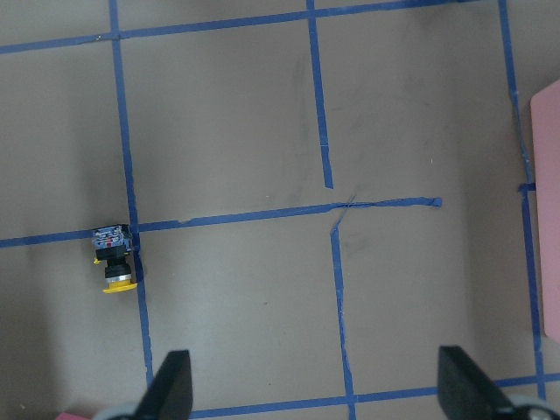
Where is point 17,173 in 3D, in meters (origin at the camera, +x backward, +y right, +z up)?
(-0.499, -0.324, 0.047)

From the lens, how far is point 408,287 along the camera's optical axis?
499 millimetres

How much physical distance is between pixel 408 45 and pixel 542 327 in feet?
1.26

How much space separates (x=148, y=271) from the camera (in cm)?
50.0

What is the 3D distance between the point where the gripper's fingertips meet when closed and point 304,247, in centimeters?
33.9

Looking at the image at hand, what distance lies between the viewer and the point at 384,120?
49.7 cm

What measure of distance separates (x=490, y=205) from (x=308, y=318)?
0.26 meters

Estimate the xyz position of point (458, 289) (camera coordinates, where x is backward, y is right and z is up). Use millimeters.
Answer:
(-499, 217, -96)

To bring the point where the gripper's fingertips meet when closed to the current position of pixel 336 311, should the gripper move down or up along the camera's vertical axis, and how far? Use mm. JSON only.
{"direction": "down", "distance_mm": 65}

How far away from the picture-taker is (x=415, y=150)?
0.50 meters

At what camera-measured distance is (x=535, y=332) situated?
0.50 metres

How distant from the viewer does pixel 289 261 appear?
0.50 m

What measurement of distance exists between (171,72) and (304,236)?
0.26 metres

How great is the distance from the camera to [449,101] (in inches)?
19.55

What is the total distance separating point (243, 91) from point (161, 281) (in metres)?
0.25

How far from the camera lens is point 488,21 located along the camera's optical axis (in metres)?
0.50

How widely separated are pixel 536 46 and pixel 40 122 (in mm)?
616

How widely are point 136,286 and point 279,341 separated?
18.5cm

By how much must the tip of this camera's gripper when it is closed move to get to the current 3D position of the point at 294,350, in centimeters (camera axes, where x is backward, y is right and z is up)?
(-33.9, 0.4, -11.3)

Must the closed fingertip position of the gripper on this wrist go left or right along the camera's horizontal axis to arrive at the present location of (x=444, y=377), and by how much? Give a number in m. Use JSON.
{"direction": "right", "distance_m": 0.044}

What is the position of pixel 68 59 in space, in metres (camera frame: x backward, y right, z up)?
(-0.496, -0.260, 0.186)

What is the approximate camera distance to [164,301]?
0.50 m
